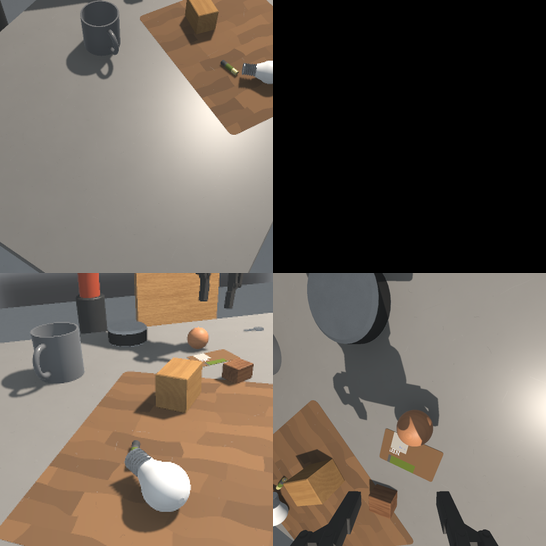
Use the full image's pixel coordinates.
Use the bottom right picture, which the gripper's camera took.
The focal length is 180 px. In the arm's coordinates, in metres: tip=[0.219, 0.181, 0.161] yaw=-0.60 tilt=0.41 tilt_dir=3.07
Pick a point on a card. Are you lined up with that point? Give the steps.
Card: pixel (410, 456)
Where the gripper would land: (426, 444)
Gap right in the picture ≈ -0.022 m
Gap up in the picture ≈ -0.023 m
Picture right, in the arm's axes = (cos(yaw), sin(yaw)) = (cos(-0.60), sin(-0.60)) = (0.825, -0.565)
Picture up, in the arm's axes = (-sin(yaw), cos(yaw)) = (0.565, 0.825)
Move = gap right × picture right + gap up × picture up = -0.022 × (0.825, -0.565) + (-0.023) × (0.565, 0.825) = (-0.031, -0.007) m
Target = tip + move = (0.219, 0.181) + (-0.031, -0.007) = (0.188, 0.174) m
Length of the move = √((-0.031)² + (-0.007)²) = 0.032 m
Lined up (within 0.02 m)? 0.032 ≥ 0.02, so no
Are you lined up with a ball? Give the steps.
Ball: pixel (414, 428)
Where the gripper would land: (426, 444)
Gap right in the picture ≈ -0.004 m
Gap up in the picture ≈ 0.042 m
Picture right, in the arm's axes = (cos(yaw), sin(yaw)) = (cos(-0.60), sin(-0.60)) = (0.825, -0.565)
Picture up, in the arm's axes = (-sin(yaw), cos(yaw)) = (0.565, 0.825)
Move = gap right × picture right + gap up × picture up = -0.004 × (0.825, -0.565) + 0.042 × (0.565, 0.825) = (0.020, 0.037) m
Target = tip + move = (0.219, 0.181) + (0.020, 0.037) = (0.239, 0.218) m
Length of the move = √(0.020² + 0.037²) = 0.042 m
Lined up (within 0.02 m)? 0.042 ≥ 0.02, so no
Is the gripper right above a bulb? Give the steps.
Bulb: pixel (279, 510)
Where the gripper would land: (426, 444)
Gap right in the picture ≈ -0.322 m
Gap up in the picture ≈ -0.230 m
Picture right, in the arm's axes = (cos(yaw), sin(yaw)) = (cos(-0.60), sin(-0.60)) = (0.825, -0.565)
Picture up, in the arm's axes = (-sin(yaw), cos(yaw)) = (0.565, 0.825)
Move = gap right × picture right + gap up × picture up = -0.322 × (0.825, -0.565) + (-0.230) × (0.565, 0.825) = (-0.396, -0.008) m
Target = tip + move = (0.219, 0.181) + (-0.396, -0.008) = (-0.177, 0.173) m
Length of the move = √((-0.396)² + (-0.008)²) = 0.396 m
Lined up (within 0.02 m)? 0.396 ≥ 0.02, so no
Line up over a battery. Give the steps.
Battery: pixel (281, 483)
Where the gripper would land: (426, 444)
Gap right in the picture ≈ -0.310 m
Gap up in the picture ≈ -0.161 m
Picture right, in the arm's axes = (cos(yaw), sin(yaw)) = (cos(-0.60), sin(-0.60)) = (0.825, -0.565)
Picture up, in the arm's axes = (-sin(yaw), cos(yaw)) = (0.565, 0.825)
Move = gap right × picture right + gap up × picture up = -0.310 × (0.825, -0.565) + (-0.161) × (0.565, 0.825) = (-0.347, 0.042) m
Target = tip + move = (0.219, 0.181) + (-0.347, 0.042) = (-0.128, 0.223) m
Length of the move = √((-0.347)² + 0.042²) = 0.350 m
Lined up already (within 0.02 m)? 0.350 ≥ 0.02, so no
